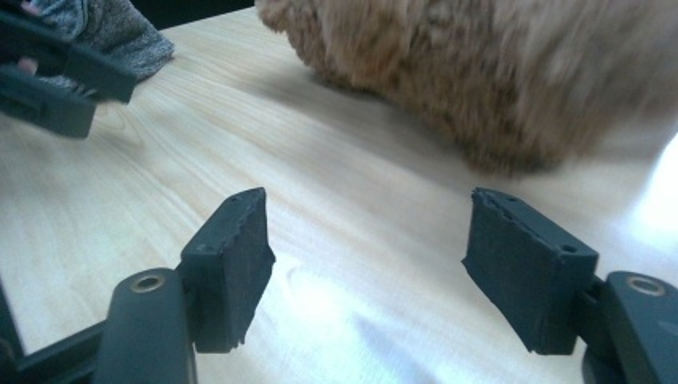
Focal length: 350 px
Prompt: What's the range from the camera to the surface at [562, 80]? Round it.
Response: 16 centimeters from the camera.

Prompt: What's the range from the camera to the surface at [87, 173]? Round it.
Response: 23 centimeters from the camera.

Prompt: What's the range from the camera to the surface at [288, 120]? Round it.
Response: 28 centimeters from the camera.

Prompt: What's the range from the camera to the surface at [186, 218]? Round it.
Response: 20 centimeters from the camera.

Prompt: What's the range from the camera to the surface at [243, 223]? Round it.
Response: 8 centimeters from the camera.

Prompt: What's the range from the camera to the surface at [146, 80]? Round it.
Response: 36 centimeters from the camera.

